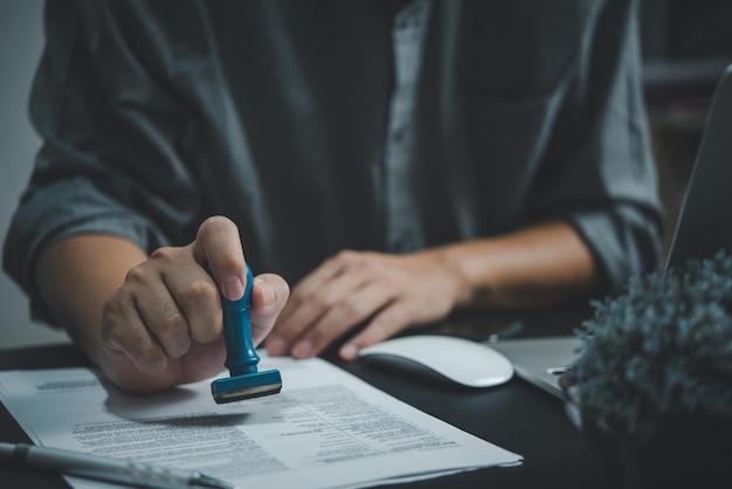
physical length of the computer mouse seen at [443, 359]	10.4 cm
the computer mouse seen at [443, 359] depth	82.3 cm
